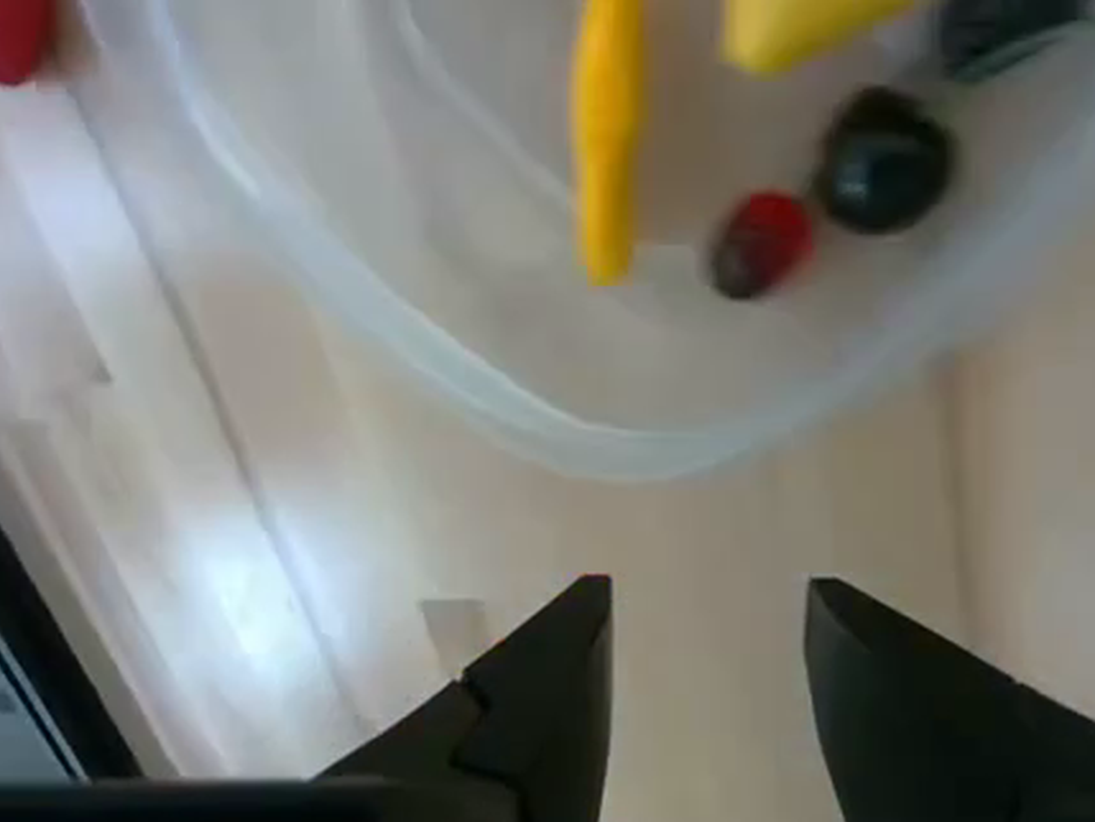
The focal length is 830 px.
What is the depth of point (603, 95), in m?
0.159
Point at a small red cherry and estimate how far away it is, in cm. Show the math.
Pixel: (767, 238)
Edges: (717, 288), (800, 205)
Apparent size = sqrt((800 - 717)**2 + (288 - 205)**2) = 117 px
True size ~ 2.2 cm
Depth = focal length * true size / apparent size = 830 * 2.2 / 117 = 15.6 cm
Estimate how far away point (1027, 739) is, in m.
0.063
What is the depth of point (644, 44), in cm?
17.1
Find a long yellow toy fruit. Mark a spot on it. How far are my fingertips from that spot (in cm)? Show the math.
Where the fingertips would meet: at (711, 613), depth ~ 11.0 cm
Long yellow toy fruit: at (608, 65), depth ~ 15.8 cm
Ahead = object depth - fingertip depth = 15.8 - 11.0 = 4.8 cm
Right of the fingertips ~ -1.5 cm
Down from the fingertips ~ -9.7 cm
Total distance = sqrt(ahead**2 + right**2 + down**2) = sqrt(4.8**2 + (-1.5)**2 + (-9.7)**2) = 10.9 cm
